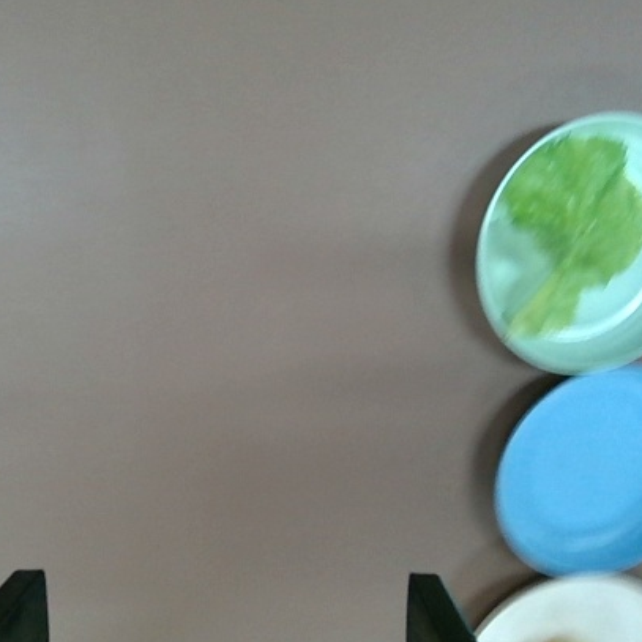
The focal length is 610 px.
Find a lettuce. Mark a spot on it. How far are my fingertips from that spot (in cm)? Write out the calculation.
Where the fingertips would meet: at (226, 607), depth ≈ 16.4 cm
Lettuce: at (570, 196), depth ≈ 46.9 cm
Forward = object depth - fingertip depth = 46.9 - 16.4 = 30.5 cm
Right of the fingertips ≈ 24.6 cm
Down from the fingertips ≈ -20.1 cm
Distance = √(forward² + right² + down²) = √(30.5² + 24.6² + (-20.1)²) = 44.0 cm
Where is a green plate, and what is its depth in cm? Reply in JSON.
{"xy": [627, 314], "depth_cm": 50.9}
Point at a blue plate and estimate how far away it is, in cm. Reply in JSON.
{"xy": [604, 464], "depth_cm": 54.7}
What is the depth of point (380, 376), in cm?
51.3
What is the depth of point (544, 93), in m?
0.465
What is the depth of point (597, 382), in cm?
51.8
